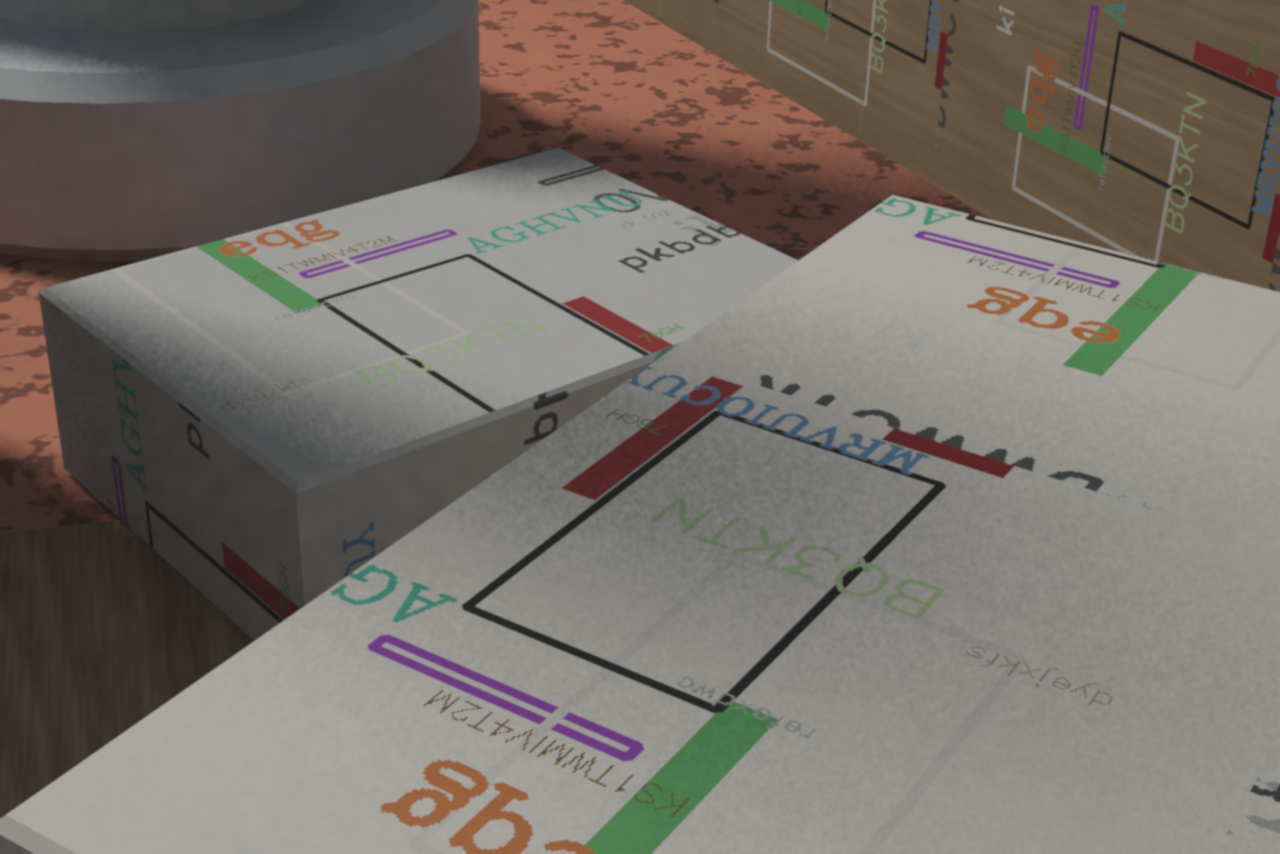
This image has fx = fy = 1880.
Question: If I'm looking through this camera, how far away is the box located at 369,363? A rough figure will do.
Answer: roughly 24 cm

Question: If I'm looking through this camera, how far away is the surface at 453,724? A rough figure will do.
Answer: roughly 12 cm

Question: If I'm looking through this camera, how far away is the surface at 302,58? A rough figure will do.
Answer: roughly 33 cm

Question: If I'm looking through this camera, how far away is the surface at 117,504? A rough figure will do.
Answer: roughly 26 cm

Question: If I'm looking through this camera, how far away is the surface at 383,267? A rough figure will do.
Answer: roughly 26 cm

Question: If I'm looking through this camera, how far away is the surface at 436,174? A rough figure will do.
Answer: roughly 36 cm

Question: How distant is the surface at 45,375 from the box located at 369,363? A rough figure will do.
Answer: roughly 8 cm

